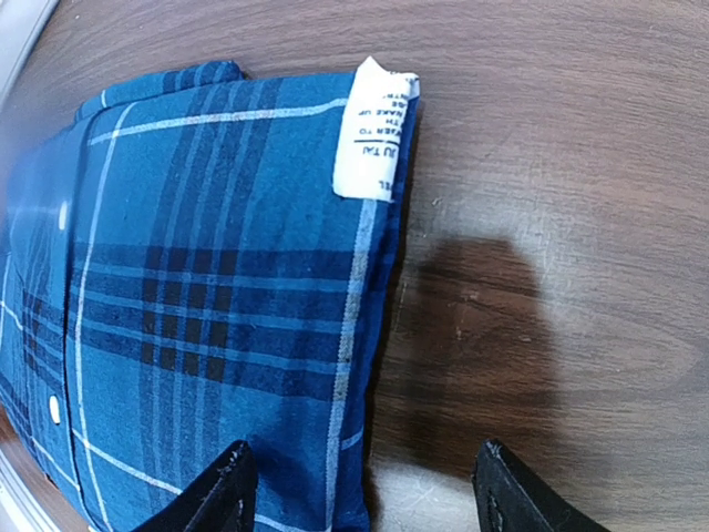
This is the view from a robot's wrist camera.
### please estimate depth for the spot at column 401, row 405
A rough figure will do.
12 cm

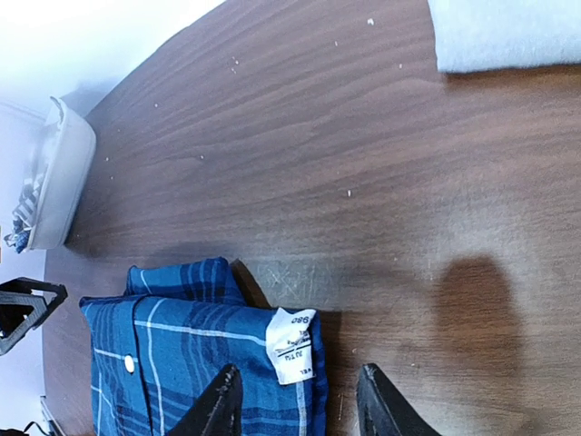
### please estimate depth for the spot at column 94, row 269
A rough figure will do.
36 cm

